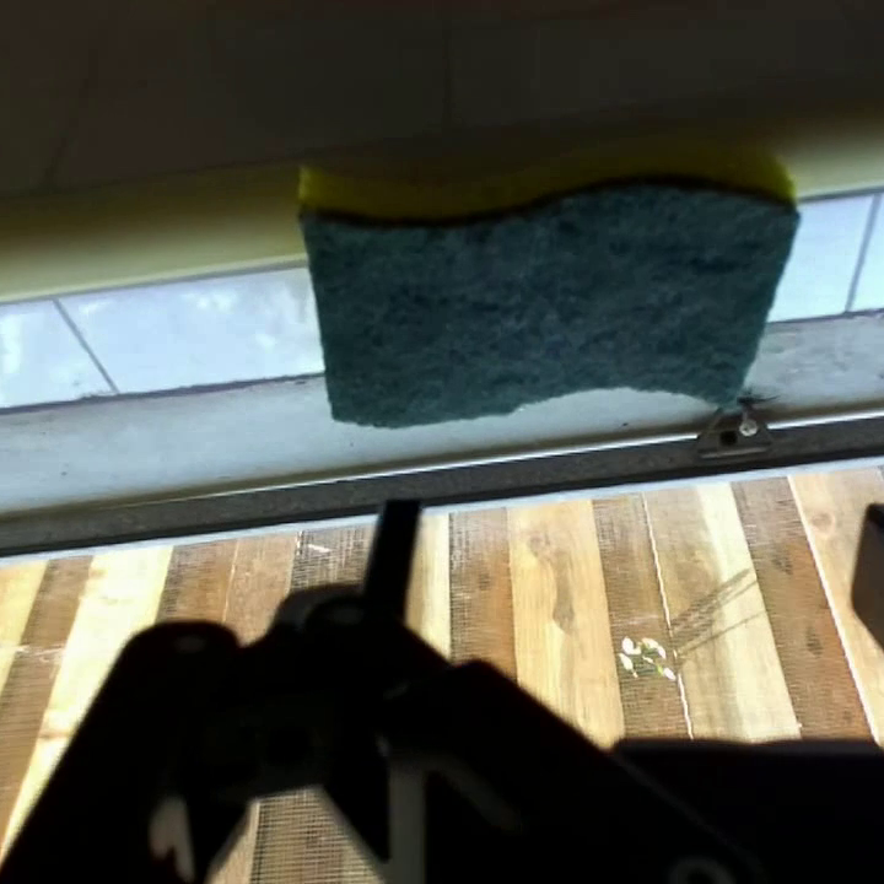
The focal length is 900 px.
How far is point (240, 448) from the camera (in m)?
0.36
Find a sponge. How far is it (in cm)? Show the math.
Location: (551, 280)
Edges: (317, 298), (783, 268)
Apparent span = √((783 - 317)² + (298 - 268)²) = 467 px
Real span ≈ 11.5 cm
Depth = focal length · real span / apparent span = 900 · 11.5 / 467 = 22.2 cm
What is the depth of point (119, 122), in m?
0.25
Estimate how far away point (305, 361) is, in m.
0.27
